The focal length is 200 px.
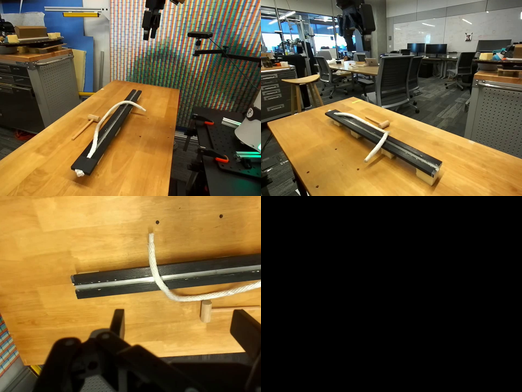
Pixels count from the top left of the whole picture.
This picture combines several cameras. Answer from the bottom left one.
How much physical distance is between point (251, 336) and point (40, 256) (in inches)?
22.42

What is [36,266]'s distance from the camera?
58.7 cm

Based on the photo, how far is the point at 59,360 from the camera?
0.313 ft

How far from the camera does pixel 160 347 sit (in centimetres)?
67.6

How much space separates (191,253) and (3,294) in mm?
574

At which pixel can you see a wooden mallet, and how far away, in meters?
(206, 312), 0.572 meters

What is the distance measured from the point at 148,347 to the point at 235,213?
0.476 metres

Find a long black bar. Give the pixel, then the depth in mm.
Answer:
[192, 267], 494 mm

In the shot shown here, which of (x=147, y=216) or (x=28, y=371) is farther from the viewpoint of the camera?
(x=28, y=371)

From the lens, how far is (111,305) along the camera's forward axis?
0.622m

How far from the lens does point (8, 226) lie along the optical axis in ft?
1.785

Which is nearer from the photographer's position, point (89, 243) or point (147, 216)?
point (147, 216)

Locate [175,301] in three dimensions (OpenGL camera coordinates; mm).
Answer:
(136, -24, -599)

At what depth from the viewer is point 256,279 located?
0.491 meters

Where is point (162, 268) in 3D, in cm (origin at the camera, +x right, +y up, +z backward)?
(8.3, 6.4, -50.1)

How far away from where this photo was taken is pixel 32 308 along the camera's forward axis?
0.650 meters

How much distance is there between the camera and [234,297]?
1.886ft

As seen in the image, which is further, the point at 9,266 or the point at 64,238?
the point at 9,266

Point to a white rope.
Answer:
(192, 297)

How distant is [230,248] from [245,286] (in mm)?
108
